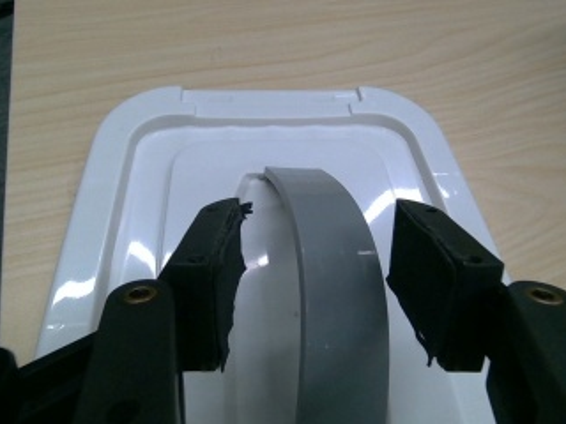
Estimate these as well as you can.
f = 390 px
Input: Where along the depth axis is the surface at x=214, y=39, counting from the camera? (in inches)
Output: 9.4
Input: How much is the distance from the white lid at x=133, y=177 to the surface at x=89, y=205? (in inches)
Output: 1.0
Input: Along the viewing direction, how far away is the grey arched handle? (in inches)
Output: 4.2
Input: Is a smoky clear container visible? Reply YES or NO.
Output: NO.
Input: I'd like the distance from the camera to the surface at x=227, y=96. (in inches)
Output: 7.8
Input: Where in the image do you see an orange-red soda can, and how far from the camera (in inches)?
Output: Not visible.
